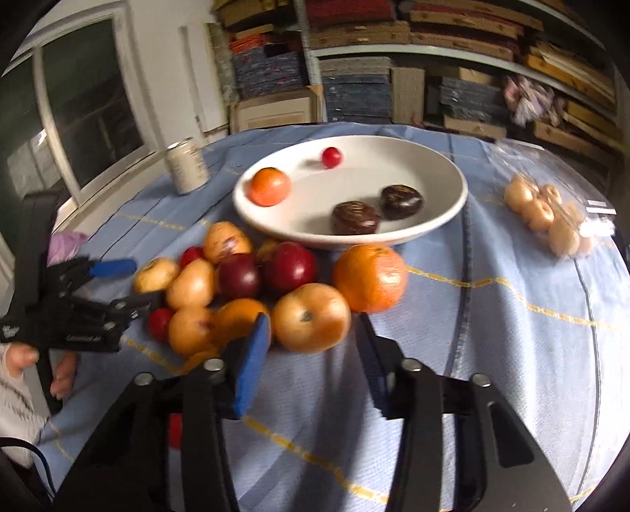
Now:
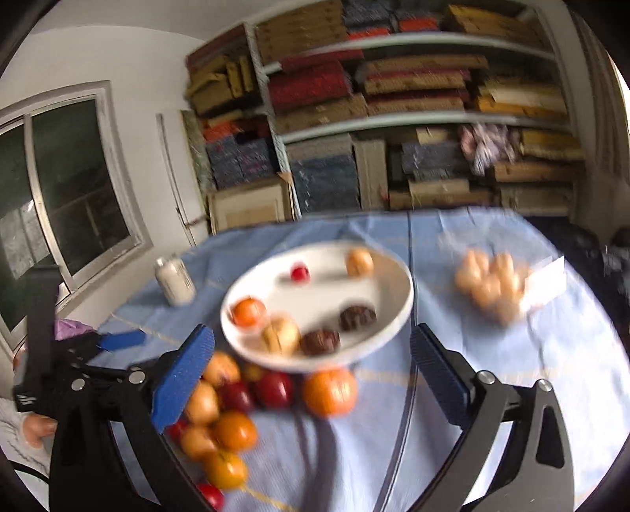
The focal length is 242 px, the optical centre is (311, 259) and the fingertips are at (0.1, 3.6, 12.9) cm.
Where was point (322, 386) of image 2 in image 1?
[360, 260]
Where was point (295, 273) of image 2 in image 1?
[326, 155]
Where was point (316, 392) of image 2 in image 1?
[354, 267]
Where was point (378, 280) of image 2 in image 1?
[424, 173]
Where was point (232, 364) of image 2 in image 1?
[243, 242]
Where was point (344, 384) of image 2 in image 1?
[390, 262]
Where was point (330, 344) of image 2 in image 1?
[368, 219]
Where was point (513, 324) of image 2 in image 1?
[565, 259]
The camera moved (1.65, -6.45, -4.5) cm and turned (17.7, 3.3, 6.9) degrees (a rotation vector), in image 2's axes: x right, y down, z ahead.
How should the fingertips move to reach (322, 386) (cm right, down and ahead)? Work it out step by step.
In image 1: (360, 260)
Lens distortion: too large to triangulate
Estimated depth: about 18.0 cm
Right of the camera: about 1.0 cm
Down from the camera: about 10.5 cm
From the fingertips = (right, down, depth) - fingertips = (1.0, 10.5, 18.0) - (0.1, 3.6, 12.9) = (0.9, 6.9, 5.1) cm
If I closed now, would that point be between the fingertips? no
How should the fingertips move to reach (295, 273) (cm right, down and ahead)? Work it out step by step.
In image 1: (326, 155)
Lens distortion: too large to triangulate
Estimated depth: about 38.4 cm
Right of the camera = (x - centre x) * depth / focal length = (295 - 311) * 38.4 / 242 = -2.5 cm
Down from the camera = (y - centre y) * depth / focal length = (273 - 259) * 38.4 / 242 = 2.2 cm
From the fingertips = (right, down, depth) - fingertips = (-2.5, 2.2, 38.4) - (0.1, 3.6, 12.9) = (-2.6, -1.4, 25.5) cm
If I closed now, would that point be between the fingertips? no
